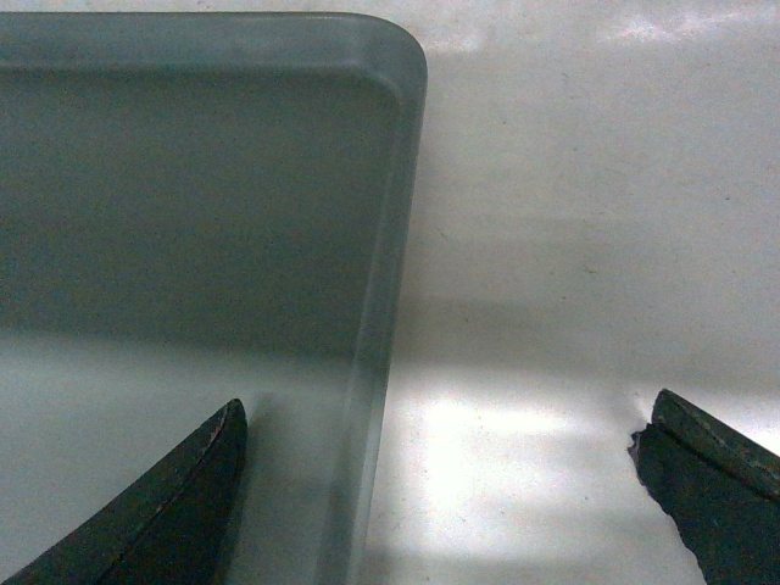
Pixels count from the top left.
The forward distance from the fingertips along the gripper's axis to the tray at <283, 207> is 5.7 centimetres.
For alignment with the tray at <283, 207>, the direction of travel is left.
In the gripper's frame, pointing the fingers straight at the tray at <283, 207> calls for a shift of 4.2 centimetres left and 2.4 centimetres up.
